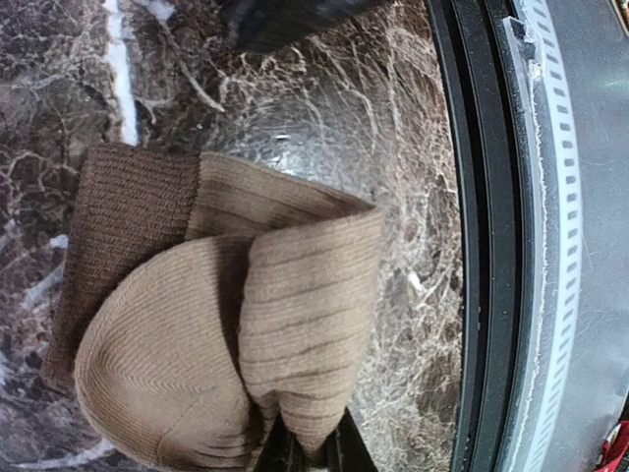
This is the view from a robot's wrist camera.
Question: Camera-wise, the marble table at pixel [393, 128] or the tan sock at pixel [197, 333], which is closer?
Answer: the tan sock

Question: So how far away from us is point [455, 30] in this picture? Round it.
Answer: 12 centimeters

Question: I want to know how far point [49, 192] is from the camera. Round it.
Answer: 7 centimeters

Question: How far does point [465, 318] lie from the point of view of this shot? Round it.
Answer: 13 centimeters

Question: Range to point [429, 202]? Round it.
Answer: 12 centimeters

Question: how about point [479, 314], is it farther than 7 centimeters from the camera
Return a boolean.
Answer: true

